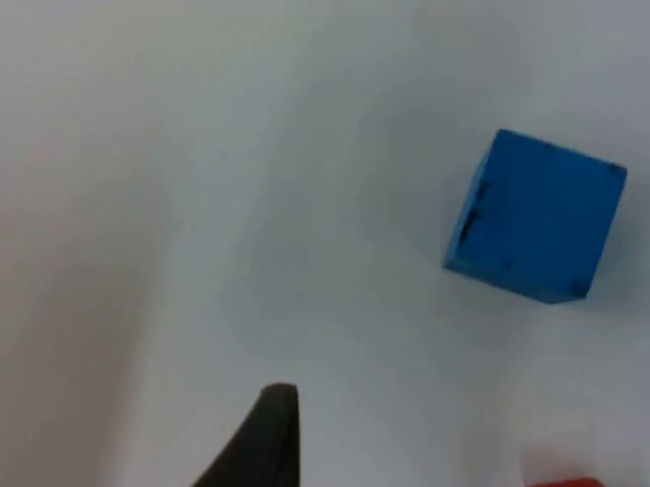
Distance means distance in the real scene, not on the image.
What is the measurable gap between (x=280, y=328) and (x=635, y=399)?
0.162 m

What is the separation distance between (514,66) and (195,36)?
0.162 meters

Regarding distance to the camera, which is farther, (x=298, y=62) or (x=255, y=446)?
(x=298, y=62)

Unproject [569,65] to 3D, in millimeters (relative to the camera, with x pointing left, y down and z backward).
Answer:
(-118, -94, -300)

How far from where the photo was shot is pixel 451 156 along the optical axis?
300 mm

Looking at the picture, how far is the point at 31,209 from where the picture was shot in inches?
12.58

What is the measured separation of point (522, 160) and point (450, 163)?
0.058m

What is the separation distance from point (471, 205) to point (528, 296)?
2.54 inches

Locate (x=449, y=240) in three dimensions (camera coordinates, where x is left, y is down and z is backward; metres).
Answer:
(-0.060, -0.009, -0.294)

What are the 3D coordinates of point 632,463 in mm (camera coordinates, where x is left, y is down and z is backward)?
(-134, 88, -272)

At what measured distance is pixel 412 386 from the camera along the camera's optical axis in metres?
0.287

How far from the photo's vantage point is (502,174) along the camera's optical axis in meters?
0.244

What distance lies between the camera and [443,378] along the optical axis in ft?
0.937

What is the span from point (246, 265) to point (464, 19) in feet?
0.535

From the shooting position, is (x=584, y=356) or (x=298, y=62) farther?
(x=298, y=62)

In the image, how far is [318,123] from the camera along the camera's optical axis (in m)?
0.310

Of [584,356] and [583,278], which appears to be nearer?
[583,278]

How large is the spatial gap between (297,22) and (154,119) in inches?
3.47

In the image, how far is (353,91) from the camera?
0.310m

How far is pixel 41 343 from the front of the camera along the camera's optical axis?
308mm

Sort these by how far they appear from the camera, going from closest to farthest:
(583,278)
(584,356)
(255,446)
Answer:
(255,446) < (583,278) < (584,356)

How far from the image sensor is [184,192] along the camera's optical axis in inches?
12.30

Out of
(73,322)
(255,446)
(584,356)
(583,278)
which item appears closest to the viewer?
(255,446)
